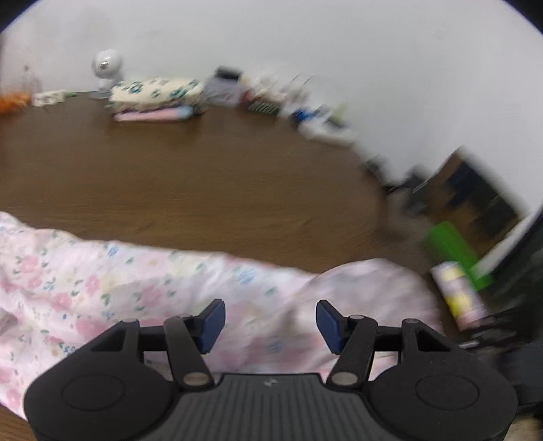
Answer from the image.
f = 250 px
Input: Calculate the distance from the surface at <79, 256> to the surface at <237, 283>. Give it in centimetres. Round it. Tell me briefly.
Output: The vector from the surface at <79, 256> to the surface at <237, 283> has a length of 14cm.
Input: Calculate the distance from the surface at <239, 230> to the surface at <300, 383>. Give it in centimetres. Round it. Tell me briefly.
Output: The vector from the surface at <239, 230> to the surface at <300, 383> has a length of 21cm.
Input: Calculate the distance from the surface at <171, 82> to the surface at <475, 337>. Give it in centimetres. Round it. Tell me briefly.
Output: The vector from the surface at <171, 82> to the surface at <475, 337> has a length of 69cm.
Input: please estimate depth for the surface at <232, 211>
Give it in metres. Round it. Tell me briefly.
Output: The surface at <232, 211> appears at a camera distance of 0.28m.
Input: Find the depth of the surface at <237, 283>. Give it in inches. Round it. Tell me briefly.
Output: Seen from the camera, the surface at <237, 283> lies at a depth of 8in.
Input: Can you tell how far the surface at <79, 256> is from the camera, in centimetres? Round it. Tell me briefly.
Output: The distance between the lens and the surface at <79, 256> is 17cm.
